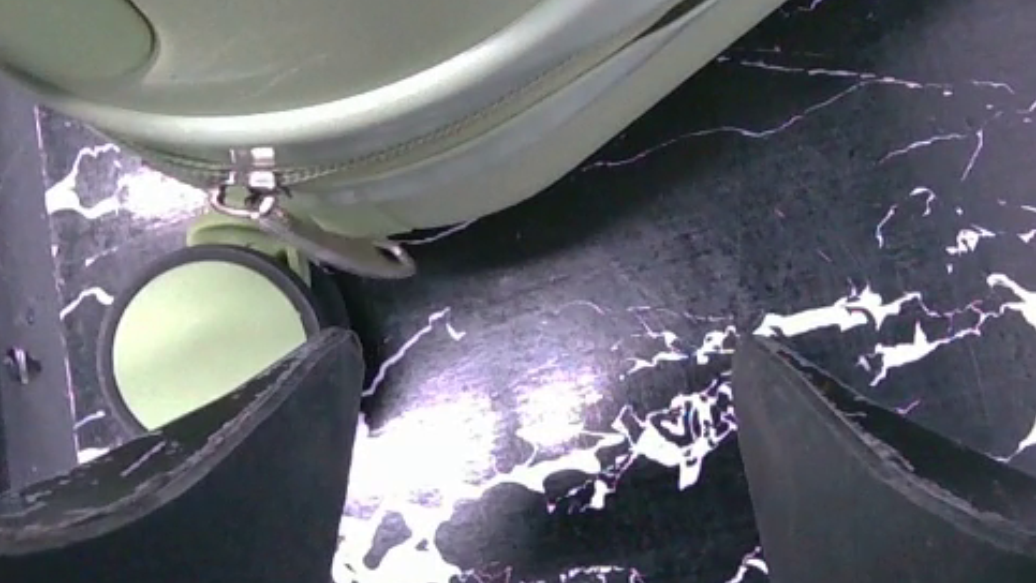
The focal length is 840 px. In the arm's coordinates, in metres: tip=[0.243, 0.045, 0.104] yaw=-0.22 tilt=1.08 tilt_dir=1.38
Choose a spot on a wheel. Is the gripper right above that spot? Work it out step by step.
Wheel: pixel (211, 337)
Where the gripper would land: (568, 385)
Gap right in the picture ≈ -0.085 m
Gap up in the picture ≈ 0.011 m
Picture right, in the arm's axes = (cos(yaw), sin(yaw)) = (cos(-0.22), sin(-0.22)) = (0.976, -0.218)
Picture up, in the arm's axes = (-sin(yaw), cos(yaw)) = (0.218, 0.976)
Move = gap right × picture right + gap up × picture up = -0.085 × (0.976, -0.218) + 0.011 × (0.218, 0.976) = (-0.081, 0.029) m
New position = tip + move = (0.243, 0.045) + (-0.081, 0.029) = (0.162, 0.074) m
Distance to move = √((-0.081)² + 0.029²) = 0.086 m
Lined up (within 0.02 m)? 0.086 ≥ 0.02, so no
